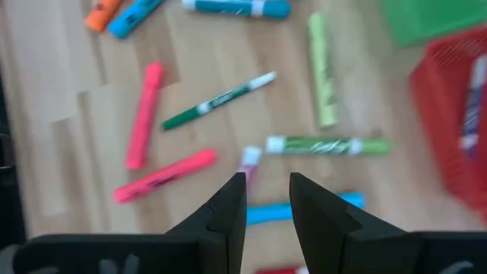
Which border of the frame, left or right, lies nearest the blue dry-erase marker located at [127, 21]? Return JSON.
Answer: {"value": "left"}
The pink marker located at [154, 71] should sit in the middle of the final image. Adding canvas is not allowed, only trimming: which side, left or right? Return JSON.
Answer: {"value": "right"}
